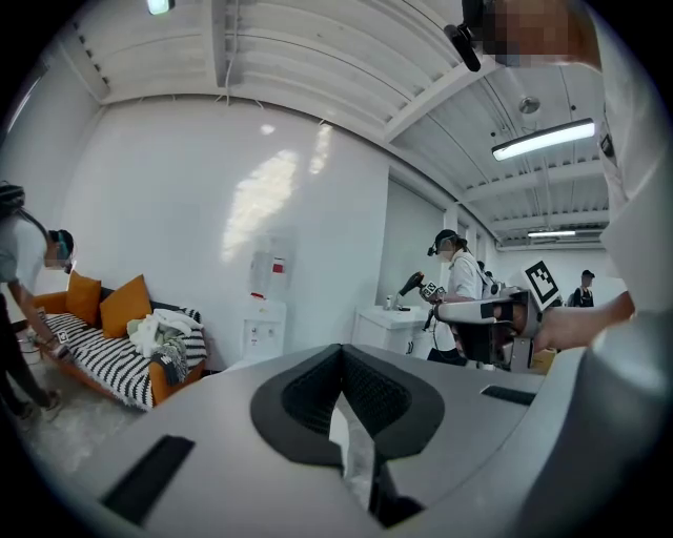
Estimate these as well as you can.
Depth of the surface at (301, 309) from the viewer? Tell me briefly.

From the viewpoint of this photo, the surface at (301, 309) is 136.5 centimeters away.

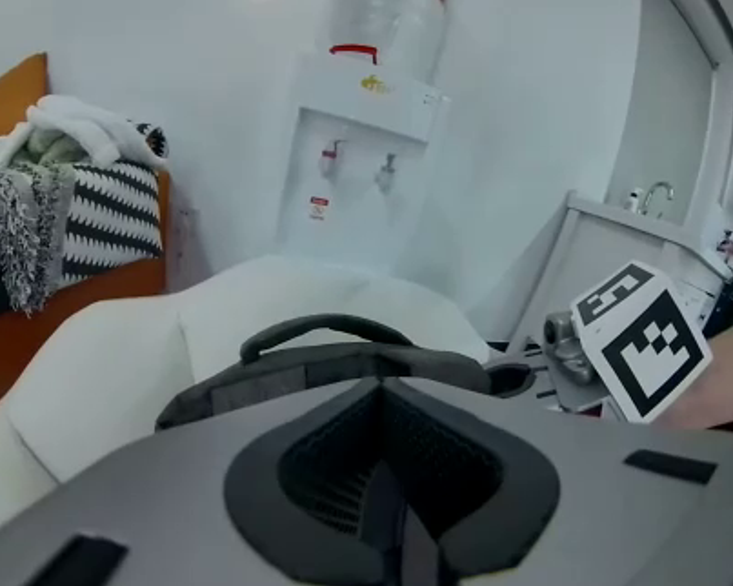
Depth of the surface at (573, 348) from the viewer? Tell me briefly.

From the viewpoint of this photo, the surface at (573, 348) is 15.5 centimeters away.

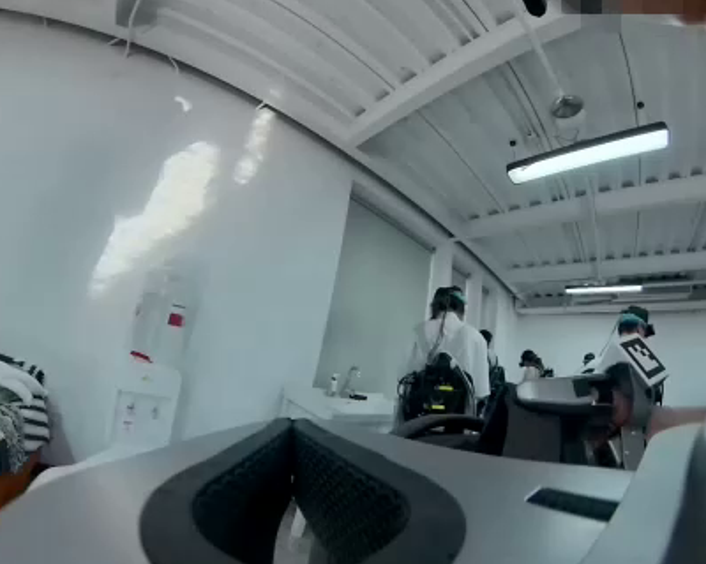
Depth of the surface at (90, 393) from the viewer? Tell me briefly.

From the viewpoint of this photo, the surface at (90, 393) is 86.9 centimeters away.

